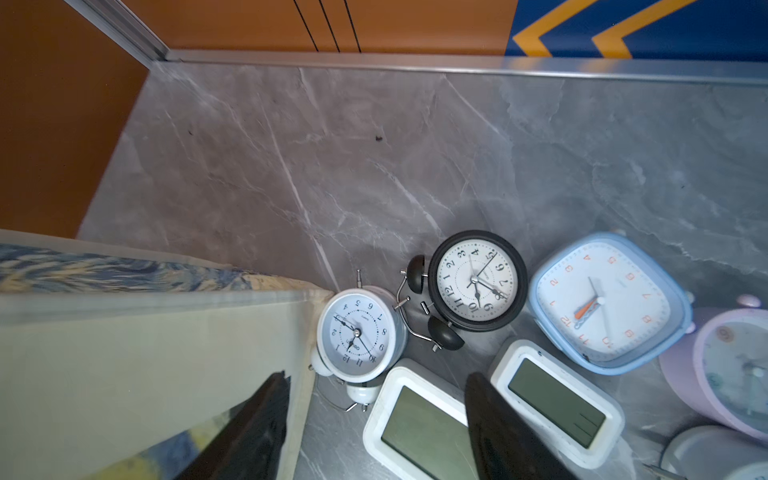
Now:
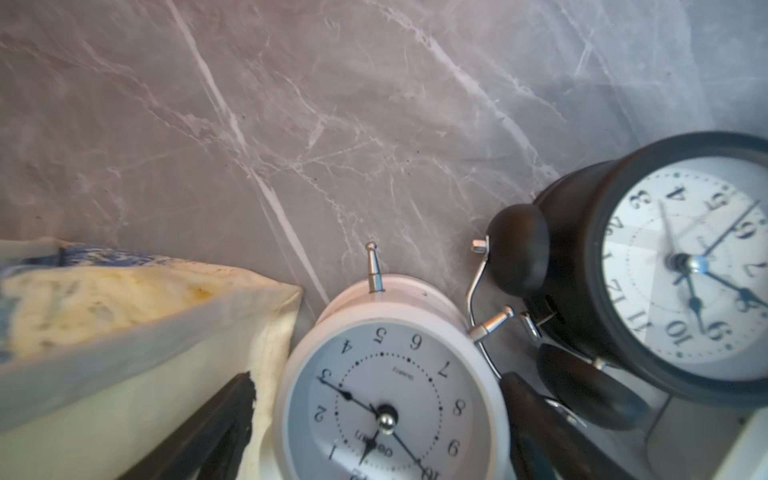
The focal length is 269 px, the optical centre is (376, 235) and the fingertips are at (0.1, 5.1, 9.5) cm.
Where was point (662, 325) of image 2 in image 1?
[467, 304]
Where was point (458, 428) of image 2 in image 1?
[383, 339]
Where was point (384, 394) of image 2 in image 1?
[357, 324]
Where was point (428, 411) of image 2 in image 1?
[373, 332]
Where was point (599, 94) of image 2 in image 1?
[470, 203]
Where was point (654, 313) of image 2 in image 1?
[464, 299]
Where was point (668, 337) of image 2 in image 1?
[469, 309]
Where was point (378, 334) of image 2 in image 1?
[357, 302]
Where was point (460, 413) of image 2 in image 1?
[384, 334]
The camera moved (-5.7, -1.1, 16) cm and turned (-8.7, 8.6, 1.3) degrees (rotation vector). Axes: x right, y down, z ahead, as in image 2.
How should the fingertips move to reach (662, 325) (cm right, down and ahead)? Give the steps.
In image 1: (467, 304)
Lens distortion: small
Corrected for the turn = (467, 304) rotated by (8.7, -8.6, -1.3) degrees = (423, 258)
Parallax in x = 423 - 662 = -239 px
Pixels from centre = 423 - 376 = 47 px
Depth = (focal length * move right - pixels from centre * move ahead) / parallax = (269 * (-5.7) - 47 * 16) / (-239) = (-1533.3 - 752) / (-239) = -2285.3 / (-239) = 9.6 cm
Right of the camera ≈ 10.3 cm
Down from the camera ≈ 3.0 cm
From the fingertips = (right, down, depth) - fingertips = (10.3, 3.0, 9.6) - (0.1, 5.1, 9.5) = (10.2, -2.1, 0.1) cm
Would the fingertips close on that exact spot? no
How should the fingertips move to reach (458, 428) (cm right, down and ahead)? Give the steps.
In image 1: (383, 339)
Lens distortion: small
Corrected for the turn = (383, 339) rotated by (8.7, -8.6, -1.3) degrees = (345, 295)
Parallax in y = 295 - 428 = -133 px
Pixels from centre = 295 - 235 = 60 px
Depth = (focal length * move down - pixels from centre * move ahead) / parallax = (269 * (-1.1) - 60 * 16) / (-133) = (-295.9 - 960) / (-133) = -1255.9 / (-133) = 9.4 cm
Right of the camera ≈ 2.9 cm
Down from the camera ≈ 6.3 cm
From the fingertips = (right, down, depth) - fingertips = (2.9, 6.3, 9.4) - (0.1, 5.1, 9.5) = (2.8, 1.2, -0.1) cm
Would the fingertips close on that exact spot? maybe
